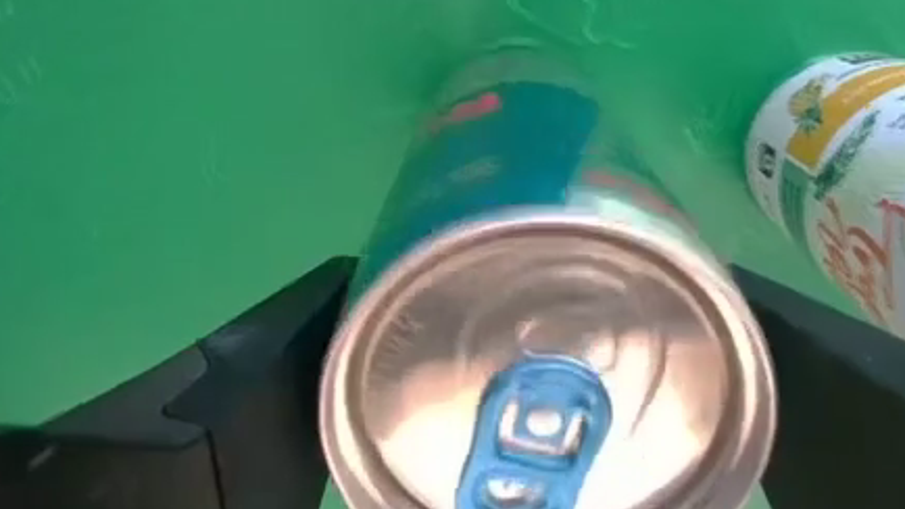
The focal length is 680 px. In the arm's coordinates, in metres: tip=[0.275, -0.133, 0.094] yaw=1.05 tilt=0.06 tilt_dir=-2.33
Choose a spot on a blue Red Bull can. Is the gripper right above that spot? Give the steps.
Blue Red Bull can: pixel (551, 384)
Where the gripper would land: (533, 286)
Error right in the image ~ 0.001 m
Error up in the image ~ 0.008 m (measured in the arm's xy plane; from this camera angle, the point appears below the landing spot)
Image right, in the arm's axes = (cos(yaw), sin(yaw)) = (cos(1.05), sin(1.05)) = (0.498, 0.867)
Image up, in the arm's axes = (-sin(yaw), cos(yaw)) = (-0.867, 0.498)
Move = error right * image right + error up * image up = 0.001 * (0.498, 0.867) + 0.008 * (-0.867, 0.498) = (-0.006, 0.005) m
Goal = tip + move = (0.275, -0.133) + (-0.006, 0.005) = (0.269, -0.128) m
Length of the move = sqrt((-0.006)**2 + 0.005**2) = 0.008 m
Lined up (within 0.02 m)? 0.008 < 0.02, so yes
